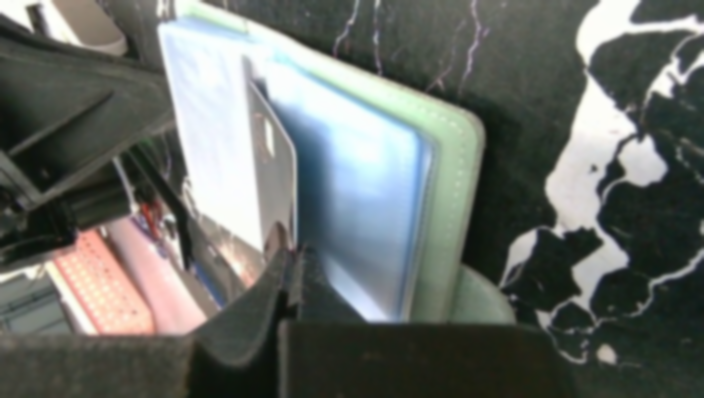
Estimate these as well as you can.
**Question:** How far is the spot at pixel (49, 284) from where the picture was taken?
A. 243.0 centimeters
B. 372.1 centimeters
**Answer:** A.

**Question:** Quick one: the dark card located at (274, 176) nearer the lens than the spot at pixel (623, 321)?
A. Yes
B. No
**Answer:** B.

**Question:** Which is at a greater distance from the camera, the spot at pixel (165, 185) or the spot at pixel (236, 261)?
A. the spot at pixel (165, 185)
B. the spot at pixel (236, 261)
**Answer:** A.

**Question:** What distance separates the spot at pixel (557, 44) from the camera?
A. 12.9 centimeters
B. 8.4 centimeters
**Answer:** B.

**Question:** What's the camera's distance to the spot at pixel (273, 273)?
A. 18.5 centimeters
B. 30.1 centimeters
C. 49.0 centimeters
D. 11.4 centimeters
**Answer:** D.

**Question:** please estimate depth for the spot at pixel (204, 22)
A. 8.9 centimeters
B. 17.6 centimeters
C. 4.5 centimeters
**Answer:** B.

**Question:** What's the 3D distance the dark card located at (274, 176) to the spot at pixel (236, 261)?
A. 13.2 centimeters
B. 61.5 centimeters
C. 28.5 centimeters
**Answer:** A.

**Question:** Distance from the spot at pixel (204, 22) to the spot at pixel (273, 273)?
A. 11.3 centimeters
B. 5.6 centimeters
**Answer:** A.

